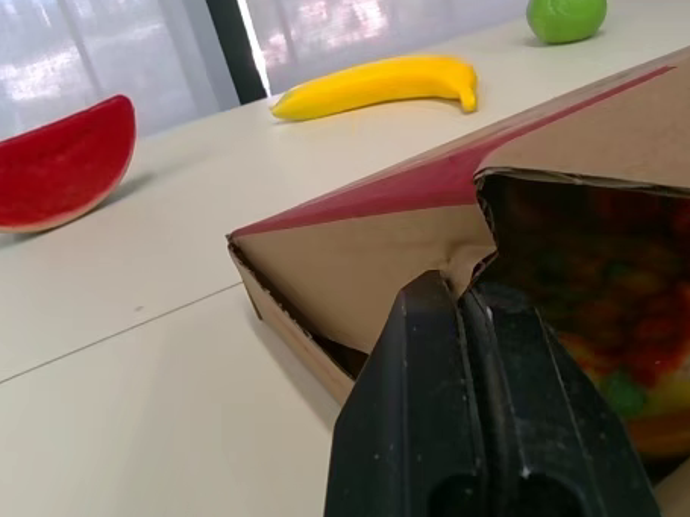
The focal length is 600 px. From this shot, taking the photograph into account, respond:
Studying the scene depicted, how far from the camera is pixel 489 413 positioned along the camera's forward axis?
64 millimetres

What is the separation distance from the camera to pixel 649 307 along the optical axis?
181 mm

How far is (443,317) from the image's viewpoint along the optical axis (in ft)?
0.249

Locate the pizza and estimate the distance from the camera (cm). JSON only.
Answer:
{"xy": [672, 326], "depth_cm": 17.2}

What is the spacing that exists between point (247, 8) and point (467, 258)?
809mm

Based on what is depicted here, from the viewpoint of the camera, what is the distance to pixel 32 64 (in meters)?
0.748

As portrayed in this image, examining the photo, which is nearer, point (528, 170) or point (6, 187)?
point (528, 170)

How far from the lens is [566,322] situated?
0.620 feet

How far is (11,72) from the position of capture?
29.27 inches

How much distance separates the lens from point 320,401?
0.677ft

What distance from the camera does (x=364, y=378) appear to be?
0.072 metres

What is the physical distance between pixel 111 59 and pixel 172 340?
62.0 centimetres

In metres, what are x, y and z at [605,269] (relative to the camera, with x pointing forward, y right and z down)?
(0.209, 0.094, 0.004)

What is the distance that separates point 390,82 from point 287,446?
15.47 inches

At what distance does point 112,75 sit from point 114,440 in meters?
0.670

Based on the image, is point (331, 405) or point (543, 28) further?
point (543, 28)

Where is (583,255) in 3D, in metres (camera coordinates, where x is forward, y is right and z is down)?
(0.218, 0.089, -0.001)

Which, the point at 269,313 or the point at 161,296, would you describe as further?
the point at 161,296
